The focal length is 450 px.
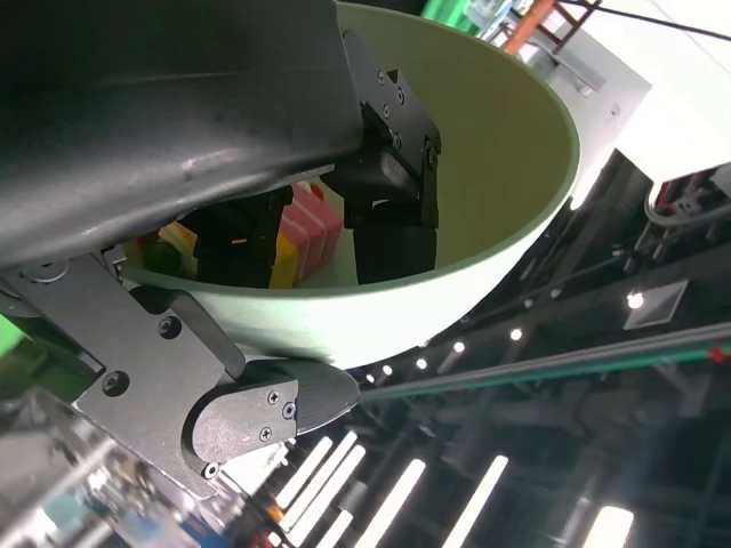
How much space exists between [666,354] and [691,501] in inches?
40.51

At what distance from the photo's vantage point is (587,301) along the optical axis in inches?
187.52

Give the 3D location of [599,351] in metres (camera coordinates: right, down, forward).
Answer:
(2.032, 0.690, 3.997)

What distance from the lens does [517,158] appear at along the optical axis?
0.191 meters

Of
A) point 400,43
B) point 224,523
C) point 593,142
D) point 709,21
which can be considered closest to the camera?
point 400,43

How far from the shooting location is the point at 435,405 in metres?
5.867

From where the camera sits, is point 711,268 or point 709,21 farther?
point 711,268

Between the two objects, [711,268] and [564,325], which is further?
[564,325]

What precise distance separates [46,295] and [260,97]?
0.046 meters

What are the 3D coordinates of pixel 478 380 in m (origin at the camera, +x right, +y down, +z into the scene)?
(1.268, 1.289, 5.417)

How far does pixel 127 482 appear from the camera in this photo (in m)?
3.915

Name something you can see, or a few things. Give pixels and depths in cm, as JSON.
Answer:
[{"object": "bowl", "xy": [491, 150], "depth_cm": 20.6}]

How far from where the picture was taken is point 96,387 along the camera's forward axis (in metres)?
0.076

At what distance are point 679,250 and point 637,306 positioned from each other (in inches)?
26.18

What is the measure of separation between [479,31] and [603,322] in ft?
14.044

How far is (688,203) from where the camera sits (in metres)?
4.407

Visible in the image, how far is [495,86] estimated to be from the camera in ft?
0.654

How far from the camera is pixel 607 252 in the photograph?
495.8cm
